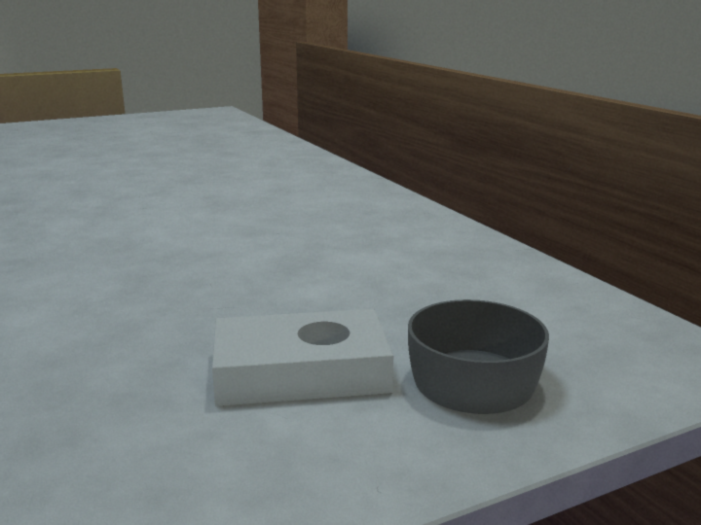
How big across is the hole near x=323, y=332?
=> ~1.6 in.
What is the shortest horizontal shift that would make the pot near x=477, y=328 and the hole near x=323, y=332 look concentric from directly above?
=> ~4.5 in.
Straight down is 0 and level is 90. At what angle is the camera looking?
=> ~69°.
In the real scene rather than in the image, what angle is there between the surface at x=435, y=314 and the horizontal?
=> ~88°.
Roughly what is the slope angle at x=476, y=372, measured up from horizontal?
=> ~88°.
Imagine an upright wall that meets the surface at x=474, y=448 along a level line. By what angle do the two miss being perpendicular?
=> ~0°.
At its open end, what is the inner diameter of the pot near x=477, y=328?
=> ~3.8 in.
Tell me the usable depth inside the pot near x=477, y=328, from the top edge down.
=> ~1.6 in.
